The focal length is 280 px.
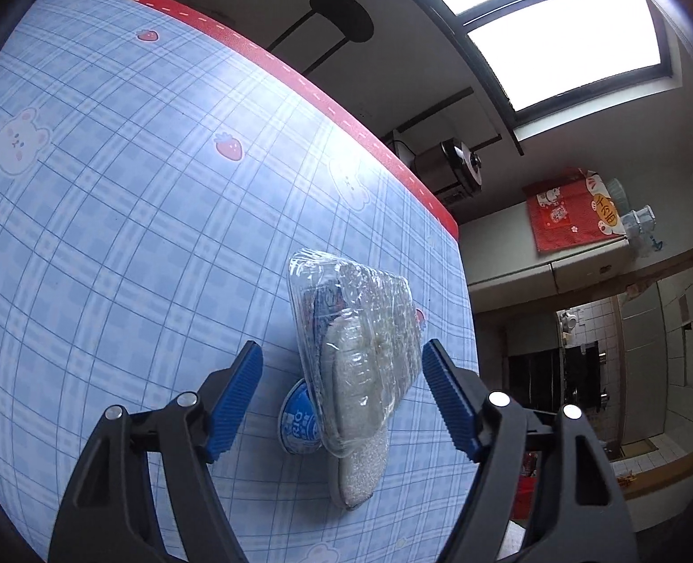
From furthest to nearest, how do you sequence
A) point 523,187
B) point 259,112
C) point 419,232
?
point 523,187, point 419,232, point 259,112

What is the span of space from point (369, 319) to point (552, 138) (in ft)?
5.315

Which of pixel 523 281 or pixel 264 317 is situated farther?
pixel 523 281

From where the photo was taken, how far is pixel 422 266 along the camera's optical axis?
35.2 cm

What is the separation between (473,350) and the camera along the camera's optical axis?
37.2cm

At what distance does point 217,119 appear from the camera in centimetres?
18.5

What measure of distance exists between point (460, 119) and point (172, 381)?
1.406 m

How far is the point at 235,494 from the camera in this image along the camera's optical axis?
129 millimetres

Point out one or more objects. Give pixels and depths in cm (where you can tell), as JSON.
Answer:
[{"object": "clear plastic container", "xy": [353, 329]}, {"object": "sponge", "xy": [359, 472], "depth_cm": 15.3}]

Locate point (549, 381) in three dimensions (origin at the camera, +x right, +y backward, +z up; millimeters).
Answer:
(2308, -2340, -1153)

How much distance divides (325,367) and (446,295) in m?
0.306

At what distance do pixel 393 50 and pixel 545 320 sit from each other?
123.74 inches

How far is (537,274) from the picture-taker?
3.992 ft

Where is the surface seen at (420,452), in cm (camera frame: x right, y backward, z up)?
(8.6, -26.5, -19.8)

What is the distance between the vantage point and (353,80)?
0.938 metres

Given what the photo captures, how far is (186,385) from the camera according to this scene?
0.440 ft

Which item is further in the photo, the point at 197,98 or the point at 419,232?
the point at 419,232

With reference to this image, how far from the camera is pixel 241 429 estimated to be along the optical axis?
0.491 ft
